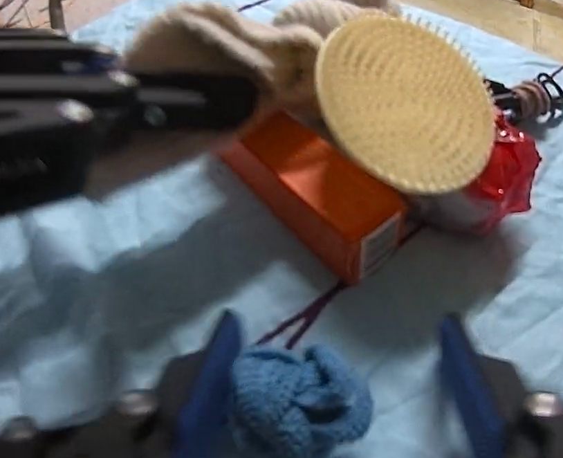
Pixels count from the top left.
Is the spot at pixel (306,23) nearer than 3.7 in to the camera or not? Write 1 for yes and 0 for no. 0
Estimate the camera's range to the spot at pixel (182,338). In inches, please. 5.2
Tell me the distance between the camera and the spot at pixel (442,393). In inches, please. 4.5
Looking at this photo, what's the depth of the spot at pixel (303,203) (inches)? 5.3
